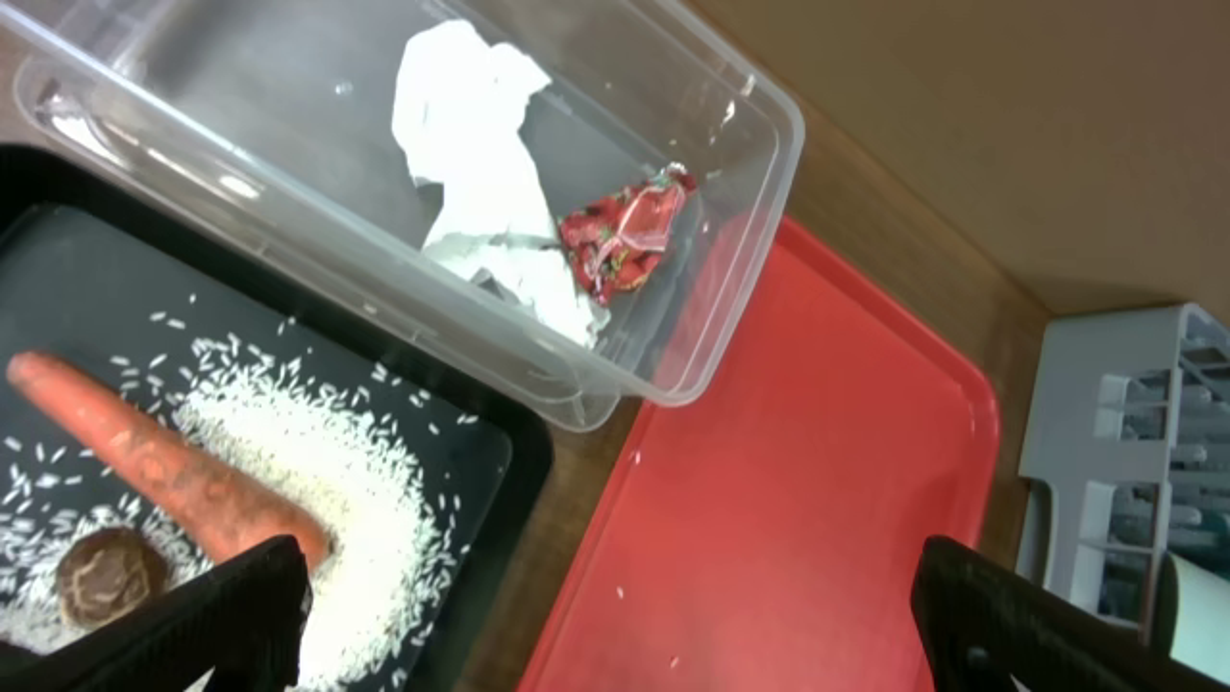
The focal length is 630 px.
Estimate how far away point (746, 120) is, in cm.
35.0
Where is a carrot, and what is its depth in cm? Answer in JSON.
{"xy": [227, 510], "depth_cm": 25.7}
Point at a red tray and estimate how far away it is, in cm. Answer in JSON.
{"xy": [783, 489], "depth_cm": 42.1}
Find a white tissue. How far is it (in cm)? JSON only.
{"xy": [467, 79], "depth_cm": 32.5}
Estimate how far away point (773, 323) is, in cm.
43.7
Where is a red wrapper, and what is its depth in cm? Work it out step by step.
Pixel: (617, 233)
Endpoints: (616, 194), (654, 267)
Size in pixels = sqrt((654 - 616)^2 + (267 - 194)^2) = 82 px
Real size ≈ 5.0 cm
Depth = focal length * real size / size in pixels = 630 * 5.0 / 82 = 38.4 cm
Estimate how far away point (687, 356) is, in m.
0.305
